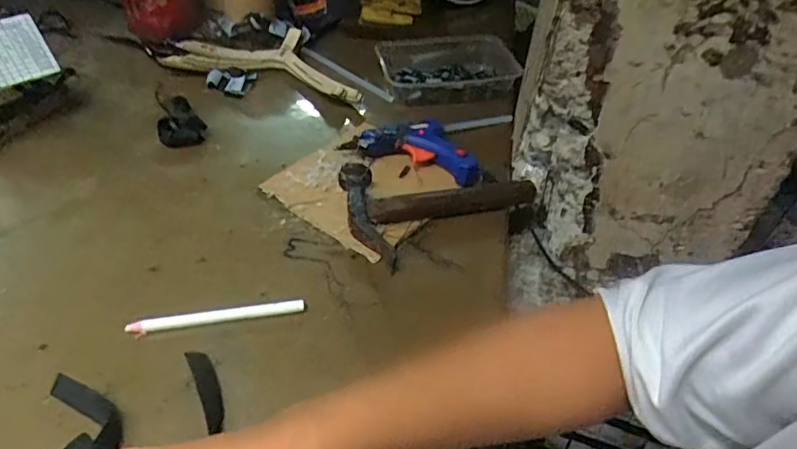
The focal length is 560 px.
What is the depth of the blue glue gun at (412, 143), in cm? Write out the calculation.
Edge pixels: (356, 136), (480, 174)
True size ≈ 14.0 cm
Size in the image = √((480 - 356)² + (174 - 136)²) = 130 px
Distance from the camera = focal length × true size / size in the image = 560 × 14.0 / 130 = 60.3 cm
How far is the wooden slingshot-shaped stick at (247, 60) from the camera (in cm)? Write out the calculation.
Edge pixels: (156, 58), (361, 102)
True size ≈ 27.5 cm
Size in the image = √((361 - 156)² + (102 - 58)²) = 210 px
Distance from the camera = focal length × true size / size in the image = 560 × 27.5 / 210 = 73.3 cm
